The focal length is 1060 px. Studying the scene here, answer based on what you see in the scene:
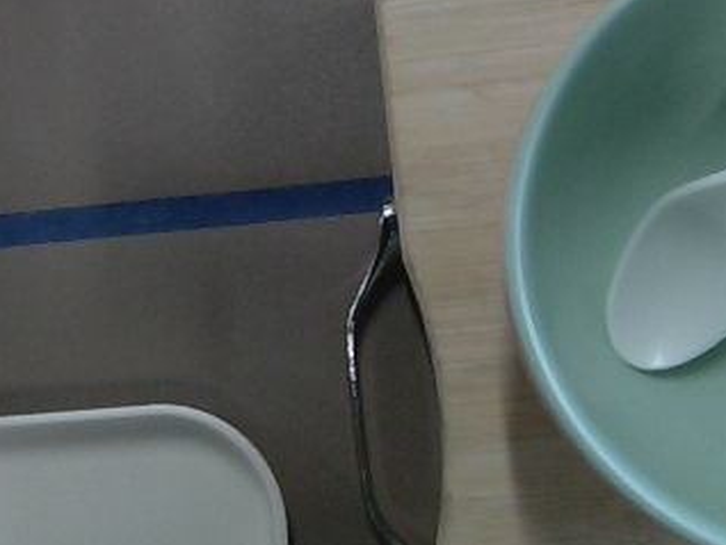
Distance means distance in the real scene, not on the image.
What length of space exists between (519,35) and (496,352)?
8.7 cm

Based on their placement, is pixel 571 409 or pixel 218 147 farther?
pixel 218 147

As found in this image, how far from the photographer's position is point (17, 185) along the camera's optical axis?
0.31 metres

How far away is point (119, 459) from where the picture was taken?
303 millimetres

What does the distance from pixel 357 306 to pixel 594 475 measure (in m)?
0.08

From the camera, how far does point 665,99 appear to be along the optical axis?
0.824ft

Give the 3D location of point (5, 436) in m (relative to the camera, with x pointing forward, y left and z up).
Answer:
(0.304, 0.103, -0.047)

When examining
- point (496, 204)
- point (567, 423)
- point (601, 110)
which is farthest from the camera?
point (496, 204)

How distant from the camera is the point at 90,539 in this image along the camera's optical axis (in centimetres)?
30.2

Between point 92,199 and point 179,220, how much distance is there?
27 millimetres

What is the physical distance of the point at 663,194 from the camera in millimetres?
259

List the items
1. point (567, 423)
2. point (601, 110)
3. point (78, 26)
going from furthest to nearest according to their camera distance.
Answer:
point (78, 26) > point (601, 110) > point (567, 423)

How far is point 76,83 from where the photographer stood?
309 mm

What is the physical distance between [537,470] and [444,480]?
0.03 meters

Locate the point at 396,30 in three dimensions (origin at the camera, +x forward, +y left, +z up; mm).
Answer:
(292, -9, 68)

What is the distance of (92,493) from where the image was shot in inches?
11.91

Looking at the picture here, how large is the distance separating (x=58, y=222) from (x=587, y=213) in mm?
154

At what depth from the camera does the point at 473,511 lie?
284 millimetres

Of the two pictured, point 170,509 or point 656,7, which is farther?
point 170,509

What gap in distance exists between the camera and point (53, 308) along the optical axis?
12.04 inches

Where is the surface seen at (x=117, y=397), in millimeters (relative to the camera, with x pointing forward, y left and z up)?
(304, 71, -36)

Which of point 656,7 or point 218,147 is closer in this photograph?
point 656,7

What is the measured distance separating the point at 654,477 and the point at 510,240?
5.8 cm
